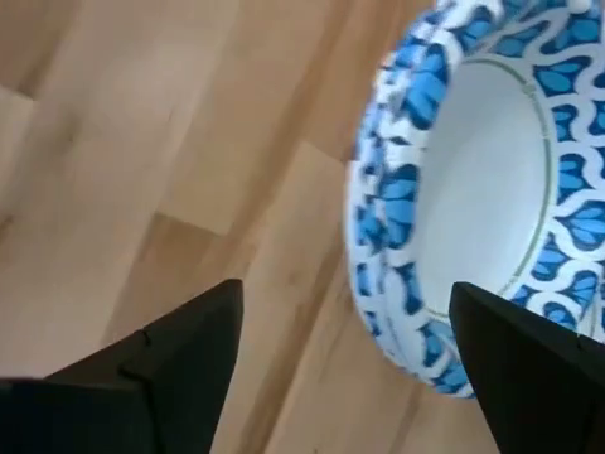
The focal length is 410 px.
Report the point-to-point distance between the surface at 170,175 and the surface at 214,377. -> 8.5 cm
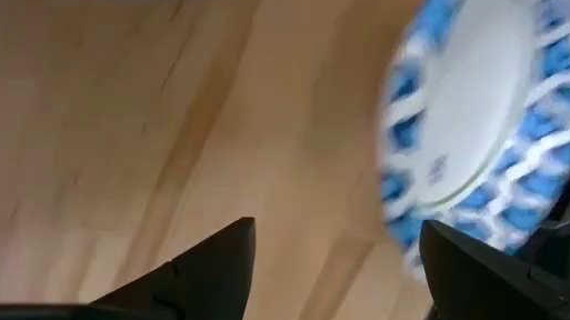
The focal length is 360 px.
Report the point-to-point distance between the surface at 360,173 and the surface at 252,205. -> 5.7 cm
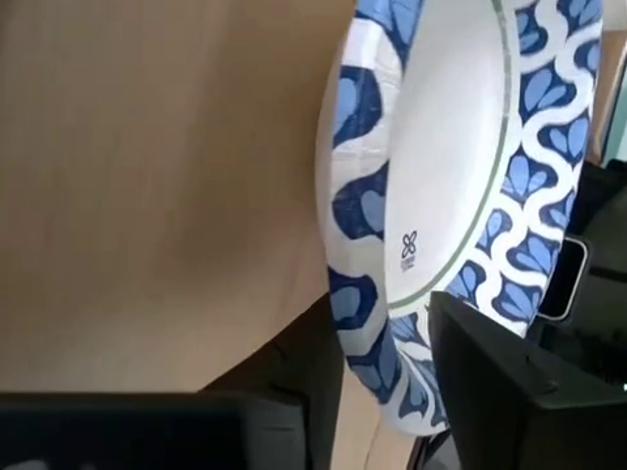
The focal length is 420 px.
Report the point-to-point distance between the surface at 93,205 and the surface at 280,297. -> 6.0 cm
